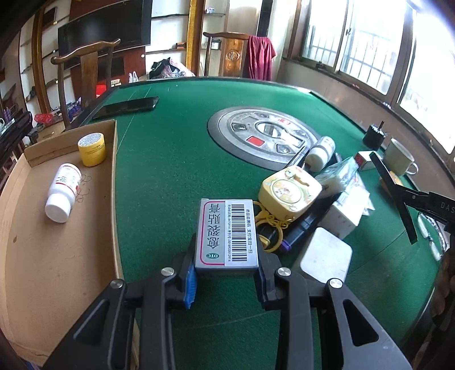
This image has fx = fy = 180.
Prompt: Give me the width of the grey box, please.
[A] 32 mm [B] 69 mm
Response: [A]

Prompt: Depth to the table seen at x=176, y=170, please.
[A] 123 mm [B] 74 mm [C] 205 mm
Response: [C]

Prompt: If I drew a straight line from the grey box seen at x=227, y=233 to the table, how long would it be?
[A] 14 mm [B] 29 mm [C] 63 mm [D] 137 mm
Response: [D]

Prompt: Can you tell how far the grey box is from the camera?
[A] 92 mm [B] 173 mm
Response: [A]

